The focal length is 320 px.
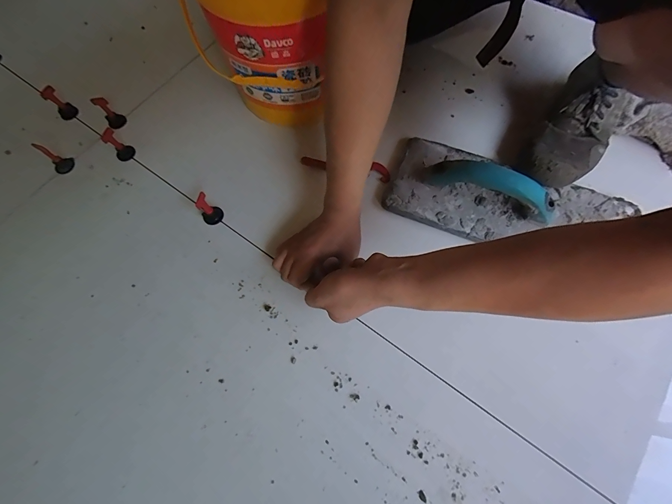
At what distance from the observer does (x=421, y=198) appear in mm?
478

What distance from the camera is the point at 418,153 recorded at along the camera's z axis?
0.50 meters

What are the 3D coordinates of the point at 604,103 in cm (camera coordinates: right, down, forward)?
(38.3, -21.2, 45.2)

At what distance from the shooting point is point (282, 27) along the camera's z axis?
38.4 cm

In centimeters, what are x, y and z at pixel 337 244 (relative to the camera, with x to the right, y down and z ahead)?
(0.2, -0.9, 39.7)

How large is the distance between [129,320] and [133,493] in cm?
20.7

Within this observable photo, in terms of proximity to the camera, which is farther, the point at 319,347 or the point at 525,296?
the point at 319,347

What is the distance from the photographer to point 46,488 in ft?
1.24

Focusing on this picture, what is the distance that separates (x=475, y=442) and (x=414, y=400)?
8.1 centimetres

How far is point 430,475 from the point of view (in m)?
0.36

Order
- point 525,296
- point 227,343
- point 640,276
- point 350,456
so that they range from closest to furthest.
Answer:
point 640,276 < point 525,296 < point 350,456 < point 227,343

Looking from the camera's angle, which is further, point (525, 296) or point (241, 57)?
point (241, 57)

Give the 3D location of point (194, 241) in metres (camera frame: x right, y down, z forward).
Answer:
(-0.215, -0.017, 0.483)

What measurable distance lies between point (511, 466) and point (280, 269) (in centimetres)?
36.0

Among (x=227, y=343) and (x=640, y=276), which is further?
(x=227, y=343)

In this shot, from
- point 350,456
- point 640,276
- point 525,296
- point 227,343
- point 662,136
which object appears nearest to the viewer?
point 640,276

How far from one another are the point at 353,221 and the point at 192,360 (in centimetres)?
28.1

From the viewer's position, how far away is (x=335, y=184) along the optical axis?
0.40 m

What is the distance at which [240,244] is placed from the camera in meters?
0.47

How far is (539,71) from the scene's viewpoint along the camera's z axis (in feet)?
2.16

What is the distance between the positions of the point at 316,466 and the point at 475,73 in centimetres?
68.0

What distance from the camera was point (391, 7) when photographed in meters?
0.30

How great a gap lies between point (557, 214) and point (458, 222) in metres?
0.14
